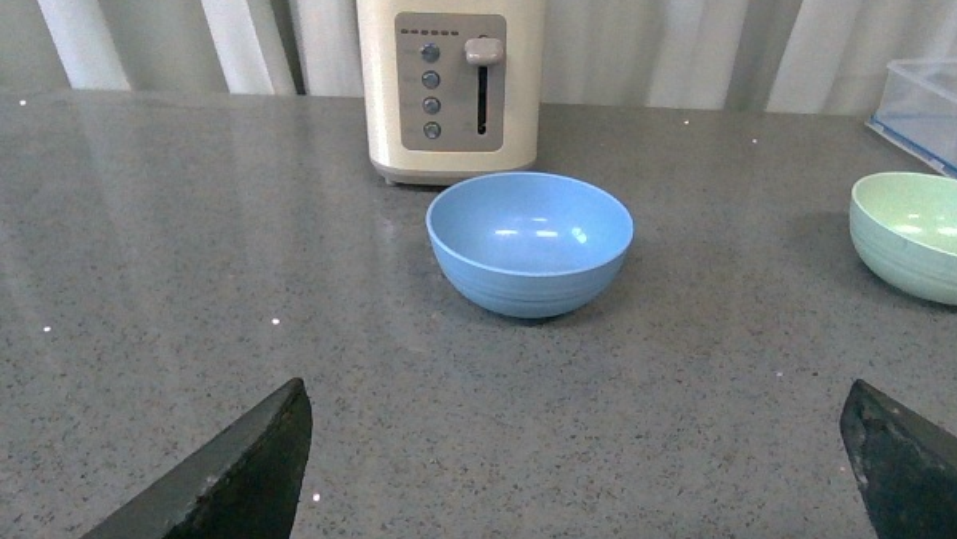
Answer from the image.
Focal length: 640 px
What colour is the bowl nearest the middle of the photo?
It is light blue.

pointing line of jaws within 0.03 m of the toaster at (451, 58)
Nope

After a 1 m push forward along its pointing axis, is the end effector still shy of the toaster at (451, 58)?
Nope

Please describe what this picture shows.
Two bowls, a toaster and part of a see-through box sit on a speckled surface in front of a curtain, with dark gripper fingers at the bottom of the view.

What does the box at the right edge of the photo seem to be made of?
Clear plastic

